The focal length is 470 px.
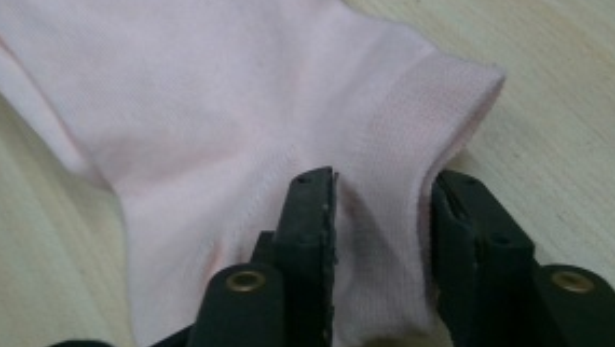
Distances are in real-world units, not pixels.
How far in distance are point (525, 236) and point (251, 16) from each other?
8.9 cm

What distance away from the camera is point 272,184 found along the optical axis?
103mm

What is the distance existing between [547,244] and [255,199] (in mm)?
72

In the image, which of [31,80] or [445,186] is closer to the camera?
[445,186]

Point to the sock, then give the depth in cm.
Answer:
(212, 61), 12.2 cm

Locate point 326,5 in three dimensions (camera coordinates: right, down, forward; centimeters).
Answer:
(0.5, -4.5, 12.7)

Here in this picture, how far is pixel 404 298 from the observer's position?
8.8cm

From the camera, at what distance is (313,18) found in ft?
0.41

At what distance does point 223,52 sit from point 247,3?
16 millimetres

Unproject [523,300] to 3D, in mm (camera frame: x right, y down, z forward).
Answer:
(33, 20, 70)

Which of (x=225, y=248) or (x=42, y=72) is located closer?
(x=225, y=248)

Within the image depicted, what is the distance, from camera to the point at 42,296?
0.422 ft

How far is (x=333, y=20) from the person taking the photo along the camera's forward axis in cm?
12.4

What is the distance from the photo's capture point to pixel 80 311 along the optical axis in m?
0.13

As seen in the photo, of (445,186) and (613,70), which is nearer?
(445,186)

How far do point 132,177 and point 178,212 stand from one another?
0.02m

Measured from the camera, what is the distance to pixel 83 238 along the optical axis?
5.20 inches

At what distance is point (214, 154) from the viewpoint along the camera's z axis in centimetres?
11.4
